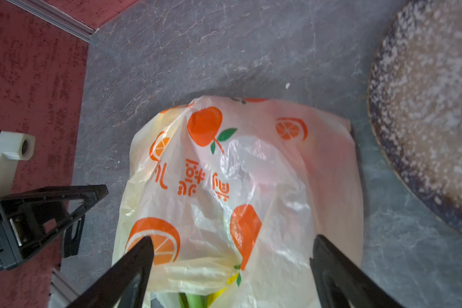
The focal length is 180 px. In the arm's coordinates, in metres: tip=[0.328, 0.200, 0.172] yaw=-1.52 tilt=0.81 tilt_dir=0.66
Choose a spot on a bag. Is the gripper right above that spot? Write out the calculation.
Bag: at (243, 180)
Spot straight below the gripper: (265, 227)
Offset right in the image ≈ -0.028 m
Offset up in the image ≈ 0.032 m
Image right, in the arm's axes = (cos(yaw), sin(yaw)) = (cos(-1.52), sin(-1.52)) = (0.051, -0.999)
Image up, in the arm's axes = (-sin(yaw), cos(yaw)) = (0.999, 0.051)
Move = offset right × image right + offset up × image up = -0.028 × (0.051, -0.999) + 0.032 × (0.999, 0.051) = (0.031, 0.030) m
New position = tip + move = (0.328, 0.200) + (0.031, 0.030) = (0.359, 0.230) m
Length of the move = √(0.031² + 0.030²) = 0.043 m
Lined up (within 0.02 m)? 0.043 ≥ 0.02, so no
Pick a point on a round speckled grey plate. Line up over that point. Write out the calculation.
Round speckled grey plate: at (429, 89)
Spot straight below the gripper: (265, 227)
Offset right in the image ≈ 0.131 m
Offset up in the image ≈ 0.114 m
Image right, in the arm's axes = (cos(yaw), sin(yaw)) = (cos(-1.52), sin(-1.52)) = (0.051, -0.999)
Image up, in the arm's axes = (-sin(yaw), cos(yaw)) = (0.999, 0.051)
Move = offset right × image right + offset up × image up = 0.131 × (0.051, -0.999) + 0.114 × (0.999, 0.051) = (0.121, -0.125) m
New position = tip + move = (0.328, 0.200) + (0.121, -0.125) = (0.449, 0.075) m
Length of the move = √(0.121² + (-0.125)²) = 0.174 m
Lined up before moving (within 0.02 m)? 0.174 ≥ 0.02, so no
